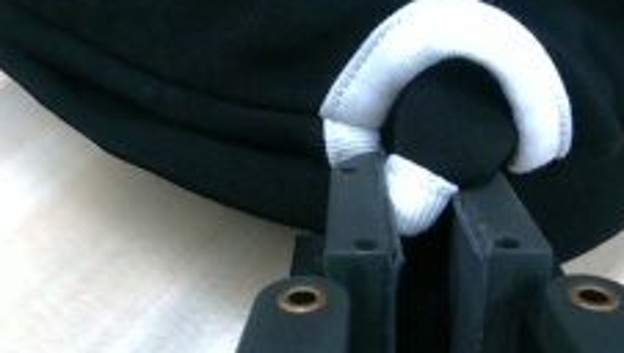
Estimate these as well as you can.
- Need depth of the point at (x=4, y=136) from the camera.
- 18.5 centimeters
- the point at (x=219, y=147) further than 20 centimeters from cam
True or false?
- false
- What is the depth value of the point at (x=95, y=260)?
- 16.2 centimeters
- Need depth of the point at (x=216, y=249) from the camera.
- 16.2 centimeters
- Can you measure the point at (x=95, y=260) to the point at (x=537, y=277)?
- 12.2 centimeters
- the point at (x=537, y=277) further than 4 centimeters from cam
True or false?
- true
